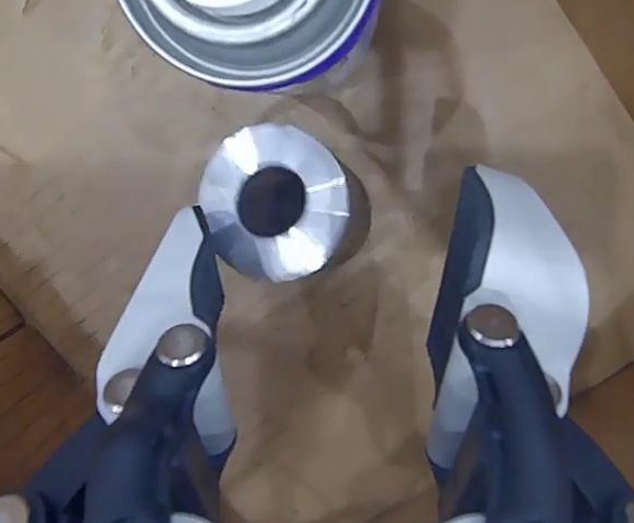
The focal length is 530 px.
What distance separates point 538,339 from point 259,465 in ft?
0.514

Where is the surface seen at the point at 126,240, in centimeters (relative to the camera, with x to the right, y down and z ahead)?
(-6.9, -0.7, 19.9)

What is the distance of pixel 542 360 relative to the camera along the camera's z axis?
86mm

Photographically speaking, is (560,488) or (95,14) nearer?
(560,488)

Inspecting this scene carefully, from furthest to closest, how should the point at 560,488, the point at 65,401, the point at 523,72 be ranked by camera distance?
the point at 65,401
the point at 523,72
the point at 560,488

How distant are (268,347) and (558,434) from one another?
0.139m

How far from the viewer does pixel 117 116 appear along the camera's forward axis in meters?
0.186

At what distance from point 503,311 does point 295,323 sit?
0.390 ft

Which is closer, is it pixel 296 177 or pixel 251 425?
pixel 296 177

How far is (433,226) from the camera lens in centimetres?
18.4

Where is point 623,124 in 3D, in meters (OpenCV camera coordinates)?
(0.102, -0.044, 0.166)

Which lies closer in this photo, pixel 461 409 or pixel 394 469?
pixel 461 409

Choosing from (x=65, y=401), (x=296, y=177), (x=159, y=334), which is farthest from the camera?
(x=65, y=401)

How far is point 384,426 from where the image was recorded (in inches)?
8.17

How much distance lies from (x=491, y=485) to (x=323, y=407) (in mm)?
141

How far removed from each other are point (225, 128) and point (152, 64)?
0.033m

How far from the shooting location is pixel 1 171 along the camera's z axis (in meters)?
0.197

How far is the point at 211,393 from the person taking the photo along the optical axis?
95 millimetres

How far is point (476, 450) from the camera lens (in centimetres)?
8.0

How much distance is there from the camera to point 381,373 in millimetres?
202

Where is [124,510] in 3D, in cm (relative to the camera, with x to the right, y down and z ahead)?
(-2.3, 3.0, 7.2)

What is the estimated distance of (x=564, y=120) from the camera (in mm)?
168

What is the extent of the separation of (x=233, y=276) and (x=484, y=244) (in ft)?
0.387
